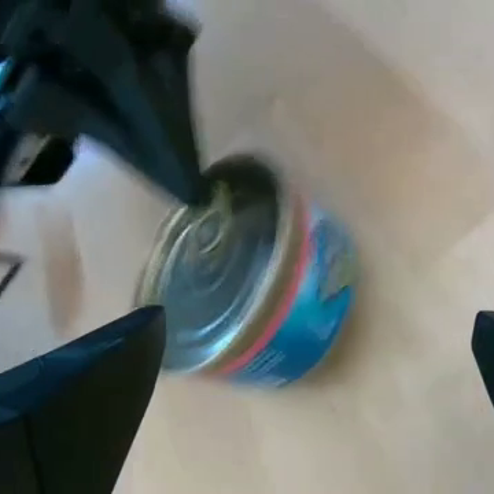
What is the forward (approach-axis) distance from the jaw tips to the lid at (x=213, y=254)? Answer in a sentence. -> In the gripper's forward direction, the gap from the tips to the lid at (x=213, y=254) measures 0.06 m.
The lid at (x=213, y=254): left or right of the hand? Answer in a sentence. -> In this image, the lid at (x=213, y=254) sits on the gripper's left.
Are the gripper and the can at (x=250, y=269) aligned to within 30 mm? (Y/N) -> Y
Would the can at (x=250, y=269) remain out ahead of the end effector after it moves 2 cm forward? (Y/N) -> Y
